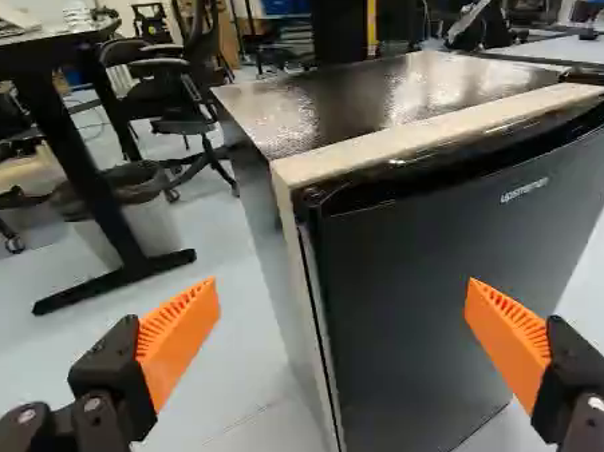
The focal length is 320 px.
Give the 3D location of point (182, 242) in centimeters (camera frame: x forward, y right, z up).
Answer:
(152.7, -52.8, -7.6)

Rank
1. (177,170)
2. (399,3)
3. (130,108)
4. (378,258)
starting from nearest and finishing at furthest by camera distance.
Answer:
(378,258)
(130,108)
(177,170)
(399,3)

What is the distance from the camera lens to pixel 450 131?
0.953 feet

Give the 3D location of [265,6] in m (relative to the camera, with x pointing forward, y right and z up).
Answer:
(4.302, -0.481, 2.984)

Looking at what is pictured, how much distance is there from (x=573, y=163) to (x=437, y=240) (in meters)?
0.203

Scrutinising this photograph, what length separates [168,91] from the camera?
1.535 meters

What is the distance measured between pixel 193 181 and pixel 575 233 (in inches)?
75.75

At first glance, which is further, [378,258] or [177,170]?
[177,170]

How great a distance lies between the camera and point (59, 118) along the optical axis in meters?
0.891

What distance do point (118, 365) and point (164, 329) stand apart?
0.076ft

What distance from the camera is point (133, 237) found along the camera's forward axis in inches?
49.22

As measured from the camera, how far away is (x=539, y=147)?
0.296 metres

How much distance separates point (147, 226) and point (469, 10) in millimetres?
5252

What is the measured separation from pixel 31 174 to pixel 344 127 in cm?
261.1

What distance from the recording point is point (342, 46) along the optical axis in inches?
152.04

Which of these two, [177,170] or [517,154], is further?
[177,170]

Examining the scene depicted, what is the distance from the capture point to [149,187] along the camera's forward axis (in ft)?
4.118

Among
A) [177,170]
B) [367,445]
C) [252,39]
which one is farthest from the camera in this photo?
[252,39]

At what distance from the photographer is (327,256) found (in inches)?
10.04

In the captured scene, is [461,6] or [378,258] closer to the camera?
[378,258]

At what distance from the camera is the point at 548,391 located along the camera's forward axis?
10.3 centimetres

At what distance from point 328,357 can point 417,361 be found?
0.142m

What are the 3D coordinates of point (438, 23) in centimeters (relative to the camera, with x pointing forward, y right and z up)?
(501.3, 230.7, 343.7)
